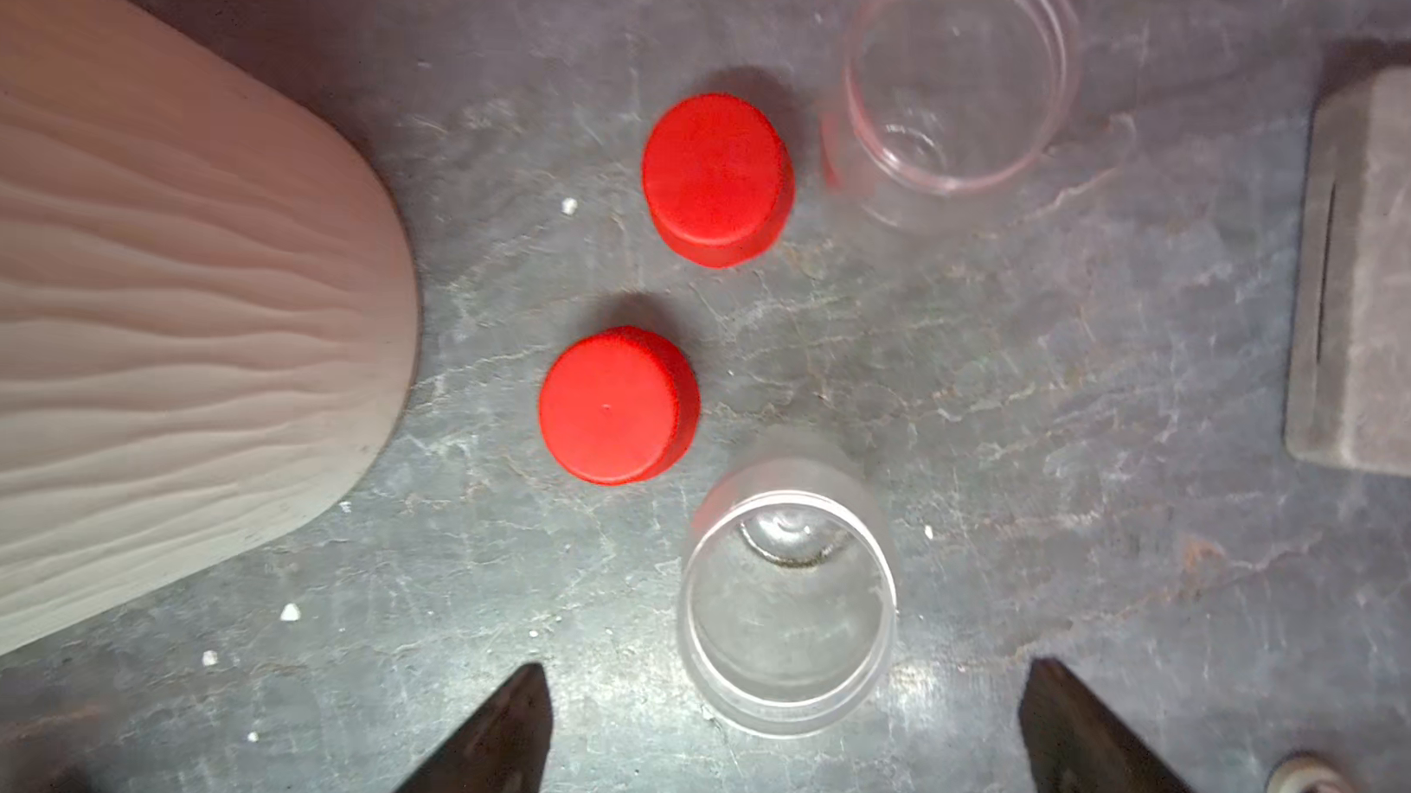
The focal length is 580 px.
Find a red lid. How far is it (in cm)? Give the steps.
Pixel: (714, 160)
Edges: (648, 201), (788, 157)
Size in the image = sqrt((788 - 648)**2 + (201 - 157)**2) = 147 px
True size ~ 6.5 cm
Depth = focal length * true size / size in the image = 580 * 6.5 / 147 = 25.6 cm
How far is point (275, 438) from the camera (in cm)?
22.2
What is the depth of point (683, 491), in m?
0.291
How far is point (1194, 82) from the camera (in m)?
0.281
